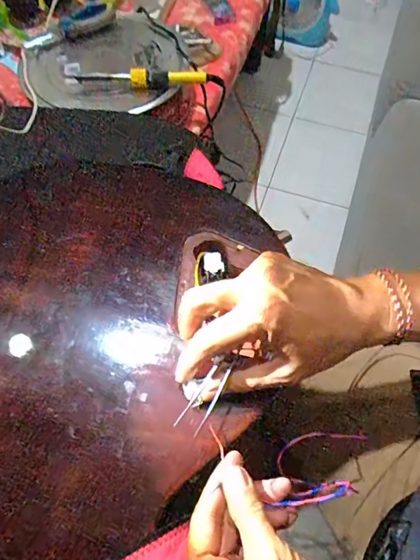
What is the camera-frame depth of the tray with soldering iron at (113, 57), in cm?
70.4
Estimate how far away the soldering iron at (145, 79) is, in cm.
65.4
